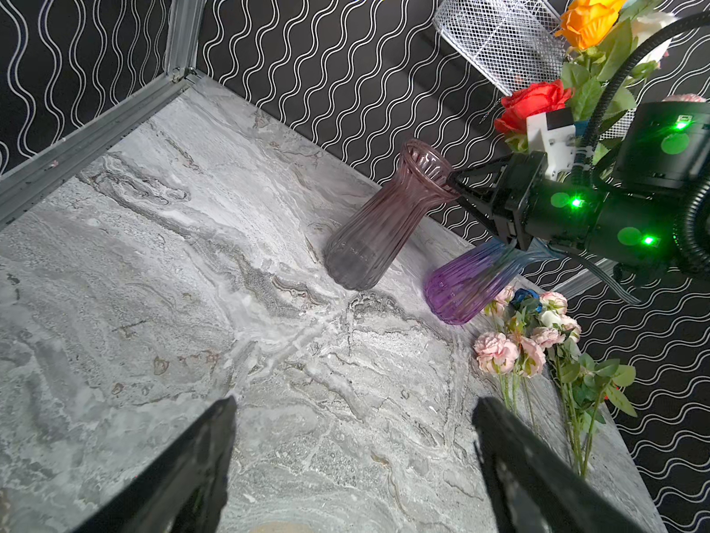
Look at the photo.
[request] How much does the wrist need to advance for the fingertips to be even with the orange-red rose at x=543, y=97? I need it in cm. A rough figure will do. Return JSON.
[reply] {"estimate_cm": 33}
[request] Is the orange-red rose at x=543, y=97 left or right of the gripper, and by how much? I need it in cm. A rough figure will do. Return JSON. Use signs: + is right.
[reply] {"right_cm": 22}
